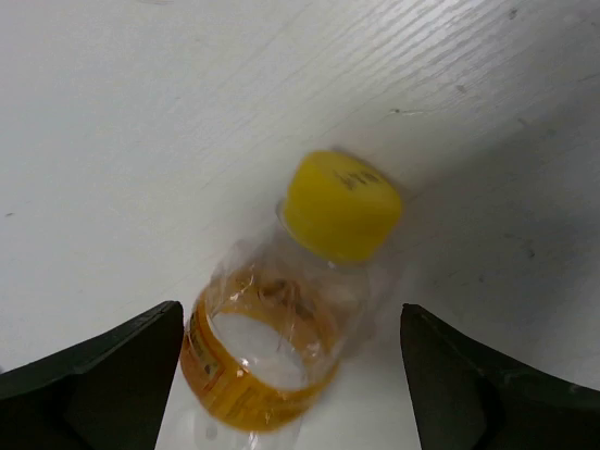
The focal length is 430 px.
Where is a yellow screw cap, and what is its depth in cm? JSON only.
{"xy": [341, 204], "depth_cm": 11.6}
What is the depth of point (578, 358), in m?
0.140
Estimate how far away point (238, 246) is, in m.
0.176
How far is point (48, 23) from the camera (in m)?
0.162
